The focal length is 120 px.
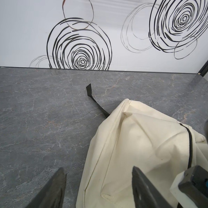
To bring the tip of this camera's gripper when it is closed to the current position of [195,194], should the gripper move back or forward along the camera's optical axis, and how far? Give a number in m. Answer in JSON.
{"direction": "forward", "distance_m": 0.039}

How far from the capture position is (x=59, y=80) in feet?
1.619

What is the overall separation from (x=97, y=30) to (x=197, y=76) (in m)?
0.644

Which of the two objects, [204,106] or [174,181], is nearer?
[174,181]

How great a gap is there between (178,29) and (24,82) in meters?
0.737

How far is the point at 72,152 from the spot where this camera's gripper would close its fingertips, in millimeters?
239

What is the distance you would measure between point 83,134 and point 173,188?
0.816ft

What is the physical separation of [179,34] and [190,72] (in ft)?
0.922

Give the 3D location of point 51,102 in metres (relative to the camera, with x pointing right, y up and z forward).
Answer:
(-0.188, 0.004, 0.406)

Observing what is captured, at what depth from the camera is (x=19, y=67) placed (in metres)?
0.516

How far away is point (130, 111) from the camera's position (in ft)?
1.203

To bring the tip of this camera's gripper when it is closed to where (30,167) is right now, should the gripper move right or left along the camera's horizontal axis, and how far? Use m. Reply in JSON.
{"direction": "left", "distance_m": 0.172}

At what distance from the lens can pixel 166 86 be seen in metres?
0.598

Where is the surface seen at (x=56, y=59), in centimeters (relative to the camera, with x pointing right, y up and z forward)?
(-23.7, 20.2, 56.2)

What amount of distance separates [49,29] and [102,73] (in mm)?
283

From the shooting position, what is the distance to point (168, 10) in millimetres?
520

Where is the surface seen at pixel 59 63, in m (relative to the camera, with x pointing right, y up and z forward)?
(-0.226, 0.189, 0.577)

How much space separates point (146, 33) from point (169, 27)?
107 millimetres

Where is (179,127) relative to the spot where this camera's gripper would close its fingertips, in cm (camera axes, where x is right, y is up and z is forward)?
(18.1, -0.1, 18.9)

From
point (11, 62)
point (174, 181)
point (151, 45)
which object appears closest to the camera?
point (174, 181)

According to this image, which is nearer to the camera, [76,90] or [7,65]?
[76,90]

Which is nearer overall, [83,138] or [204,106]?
[83,138]

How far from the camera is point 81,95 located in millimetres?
456

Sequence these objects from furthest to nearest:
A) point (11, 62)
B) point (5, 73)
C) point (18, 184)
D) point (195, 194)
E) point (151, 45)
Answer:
1. point (151, 45)
2. point (11, 62)
3. point (5, 73)
4. point (18, 184)
5. point (195, 194)

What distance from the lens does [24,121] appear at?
34.0 cm

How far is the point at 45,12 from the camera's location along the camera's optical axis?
44.3 centimetres

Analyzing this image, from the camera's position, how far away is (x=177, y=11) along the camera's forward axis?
0.530 meters
